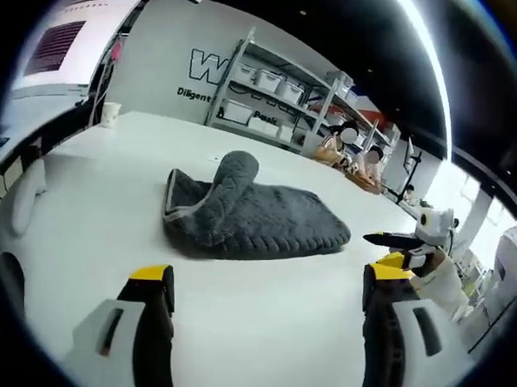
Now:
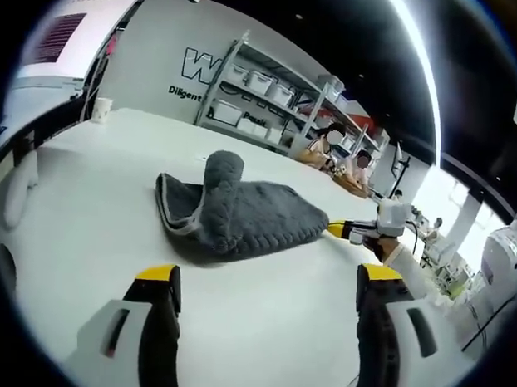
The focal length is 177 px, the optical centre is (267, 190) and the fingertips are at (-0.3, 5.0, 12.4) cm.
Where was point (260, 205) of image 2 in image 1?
[270, 208]
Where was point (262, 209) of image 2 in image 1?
[271, 212]
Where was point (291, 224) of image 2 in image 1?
[302, 231]
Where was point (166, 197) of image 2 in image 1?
[172, 191]
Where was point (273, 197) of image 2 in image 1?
[290, 202]
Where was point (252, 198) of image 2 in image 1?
[263, 201]
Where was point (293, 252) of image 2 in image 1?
[305, 260]
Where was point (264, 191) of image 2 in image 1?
[281, 195]
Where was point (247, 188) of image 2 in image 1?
[262, 190]
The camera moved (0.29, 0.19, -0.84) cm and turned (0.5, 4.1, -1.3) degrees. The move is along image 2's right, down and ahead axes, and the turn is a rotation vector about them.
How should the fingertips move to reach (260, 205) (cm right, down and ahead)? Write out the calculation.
In image 1: (270, 208)
Lens distortion: small
With the camera's turn undone = (270, 208) rotated by (-0.5, -4.1, 1.3) degrees = (257, 210)
Shift in y = 210 - 205 = 5 px, too small to triangulate
Estimated depth: about 32.4 cm
Right of the camera = (x - centre x) * depth / focal length = (260 - 267) * 32.4 / 177 = -1.3 cm
Down from the camera = (y - centre y) * depth / focal length = (205 - 190) * 32.4 / 177 = 2.7 cm
From the fingertips = (right, down, depth) - fingertips = (-1.3, 2.7, 32.4) - (-0.3, 5.0, 12.4) = (-1.0, -2.3, 20.0) cm
Between the fingers? no
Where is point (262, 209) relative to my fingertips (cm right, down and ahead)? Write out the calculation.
In image 1: (271, 212)
Lens distortion: small
With the camera's turn undone = (271, 212) rotated by (-0.5, -4.1, 1.3) degrees = (258, 214)
Shift in y = 214 - 209 = 5 px, too small to triangulate
Estimated depth: about 31.4 cm
Right of the camera = (x - centre x) * depth / focal length = (262 - 267) * 31.4 / 177 = -0.9 cm
Down from the camera = (y - centre y) * depth / focal length = (209 - 190) * 31.4 / 177 = 3.4 cm
From the fingertips = (right, down, depth) - fingertips = (-0.9, 3.4, 31.4) - (-0.3, 5.0, 12.4) = (-0.6, -1.6, 19.0) cm
Between the fingers? no
